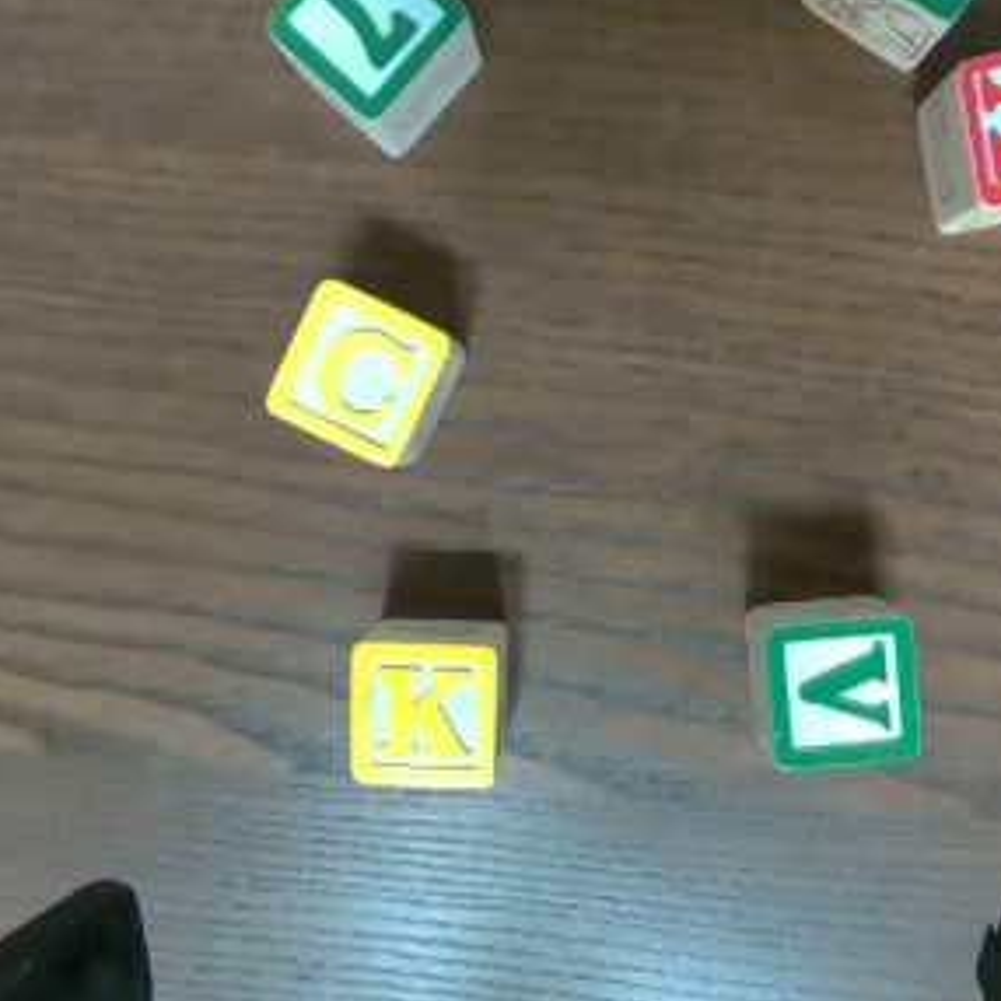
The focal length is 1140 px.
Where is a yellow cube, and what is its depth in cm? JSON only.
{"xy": [365, 376], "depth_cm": 23.0}
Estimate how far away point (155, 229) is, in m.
0.258
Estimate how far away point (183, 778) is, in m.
0.270
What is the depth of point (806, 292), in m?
0.255
